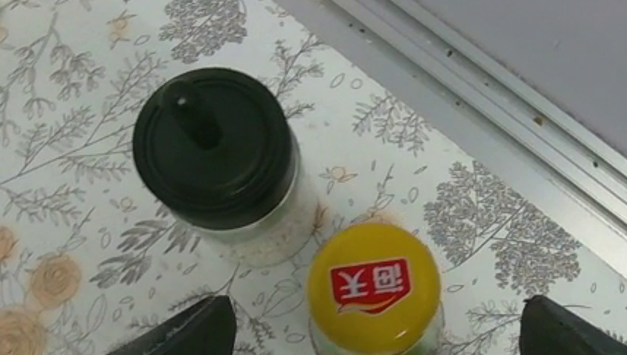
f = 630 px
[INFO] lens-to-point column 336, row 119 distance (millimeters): 370
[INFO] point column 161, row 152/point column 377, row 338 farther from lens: point column 161, row 152
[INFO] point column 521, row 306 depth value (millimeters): 327
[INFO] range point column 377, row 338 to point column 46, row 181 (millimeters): 286
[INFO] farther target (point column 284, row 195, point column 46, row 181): point column 46, row 181
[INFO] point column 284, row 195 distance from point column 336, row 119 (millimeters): 115
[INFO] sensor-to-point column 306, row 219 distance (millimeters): 326
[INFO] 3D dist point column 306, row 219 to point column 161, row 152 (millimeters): 96
